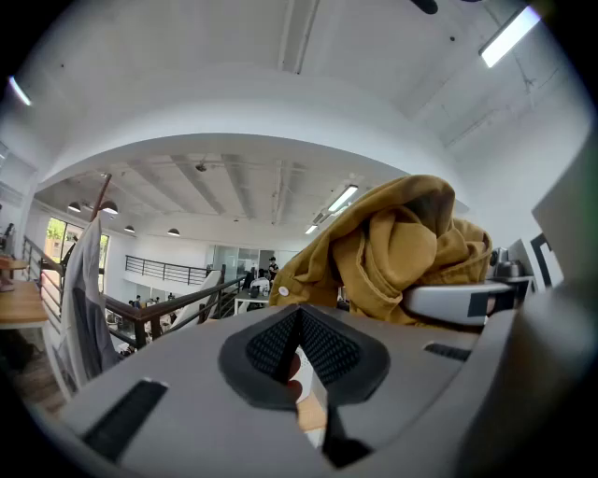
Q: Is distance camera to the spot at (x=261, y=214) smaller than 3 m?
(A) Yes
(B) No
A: B
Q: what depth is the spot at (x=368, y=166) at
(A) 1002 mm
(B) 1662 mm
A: A
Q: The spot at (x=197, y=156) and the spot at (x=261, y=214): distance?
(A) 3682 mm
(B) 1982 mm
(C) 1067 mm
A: A
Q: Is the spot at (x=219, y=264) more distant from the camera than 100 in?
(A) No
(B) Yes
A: B
